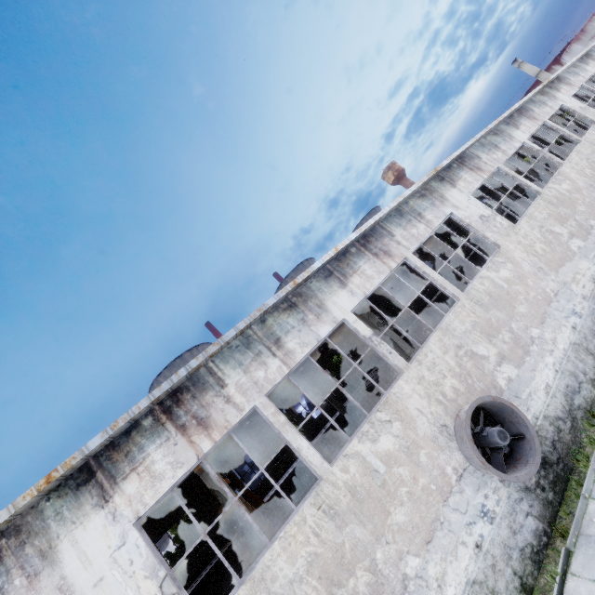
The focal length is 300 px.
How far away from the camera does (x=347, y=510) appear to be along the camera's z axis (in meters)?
7.55

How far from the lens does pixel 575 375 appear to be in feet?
34.7

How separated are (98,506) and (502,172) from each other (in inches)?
870

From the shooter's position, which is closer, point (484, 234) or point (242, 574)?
point (484, 234)

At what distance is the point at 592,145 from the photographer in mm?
19453

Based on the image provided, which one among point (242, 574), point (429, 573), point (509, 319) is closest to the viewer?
point (429, 573)

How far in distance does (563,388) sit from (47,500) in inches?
603

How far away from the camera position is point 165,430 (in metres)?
7.80

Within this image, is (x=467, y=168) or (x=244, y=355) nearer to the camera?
(x=244, y=355)

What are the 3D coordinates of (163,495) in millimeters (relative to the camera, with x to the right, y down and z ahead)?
(-3253, 4783, 7203)

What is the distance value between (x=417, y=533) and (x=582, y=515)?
4325mm

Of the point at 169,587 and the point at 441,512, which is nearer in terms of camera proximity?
the point at 169,587

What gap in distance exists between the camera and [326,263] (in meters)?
11.2

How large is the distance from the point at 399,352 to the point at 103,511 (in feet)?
37.9

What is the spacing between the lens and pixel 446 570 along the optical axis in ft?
23.8

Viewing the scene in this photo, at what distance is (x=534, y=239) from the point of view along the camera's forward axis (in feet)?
45.6

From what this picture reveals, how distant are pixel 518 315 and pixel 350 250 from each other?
6952 millimetres

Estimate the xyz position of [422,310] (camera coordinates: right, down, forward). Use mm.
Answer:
(14002, 1405, 33312)

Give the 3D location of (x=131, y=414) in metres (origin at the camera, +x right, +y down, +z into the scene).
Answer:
(-4.18, 2.94, 7.50)

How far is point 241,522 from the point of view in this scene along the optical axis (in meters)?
9.41

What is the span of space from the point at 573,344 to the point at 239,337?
12.4 m

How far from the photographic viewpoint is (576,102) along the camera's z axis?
73.8 ft

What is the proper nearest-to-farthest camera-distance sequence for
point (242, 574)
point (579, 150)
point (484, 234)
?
1. point (484, 234)
2. point (579, 150)
3. point (242, 574)
